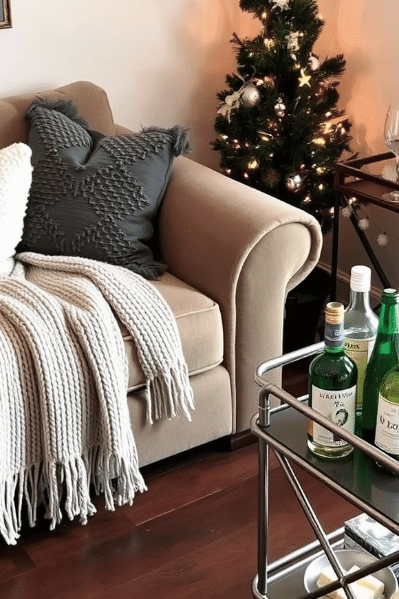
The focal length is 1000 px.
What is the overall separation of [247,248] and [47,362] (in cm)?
57

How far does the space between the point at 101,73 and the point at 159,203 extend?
2.28 ft

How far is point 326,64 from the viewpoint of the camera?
318cm

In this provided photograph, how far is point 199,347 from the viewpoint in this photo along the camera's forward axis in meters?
2.52

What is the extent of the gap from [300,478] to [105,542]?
1.80ft

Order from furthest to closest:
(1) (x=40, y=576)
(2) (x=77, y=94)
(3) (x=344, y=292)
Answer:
1. (3) (x=344, y=292)
2. (2) (x=77, y=94)
3. (1) (x=40, y=576)

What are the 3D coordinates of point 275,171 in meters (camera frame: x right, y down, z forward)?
(0.24, -0.41, 3.15)

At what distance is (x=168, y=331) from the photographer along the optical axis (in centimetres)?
243

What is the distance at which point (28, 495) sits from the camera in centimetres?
236

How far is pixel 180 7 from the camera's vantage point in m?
3.31

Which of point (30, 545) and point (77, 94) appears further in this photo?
point (77, 94)

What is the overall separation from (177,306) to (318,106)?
102 cm

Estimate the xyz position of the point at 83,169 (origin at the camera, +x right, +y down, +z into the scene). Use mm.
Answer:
(-308, -346, 2664)

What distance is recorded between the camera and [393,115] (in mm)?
2730

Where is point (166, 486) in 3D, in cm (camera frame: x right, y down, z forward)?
(-9, 48, 261)

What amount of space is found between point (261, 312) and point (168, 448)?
42 centimetres

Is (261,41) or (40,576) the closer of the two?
(40,576)

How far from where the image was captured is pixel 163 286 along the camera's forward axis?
2.59 m

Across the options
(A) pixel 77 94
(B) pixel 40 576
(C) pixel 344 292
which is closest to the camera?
(B) pixel 40 576

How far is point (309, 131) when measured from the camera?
3.09 metres

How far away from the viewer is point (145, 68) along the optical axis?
3.31 m

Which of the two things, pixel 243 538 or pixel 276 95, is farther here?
pixel 276 95

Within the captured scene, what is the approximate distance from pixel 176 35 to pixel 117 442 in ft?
5.14
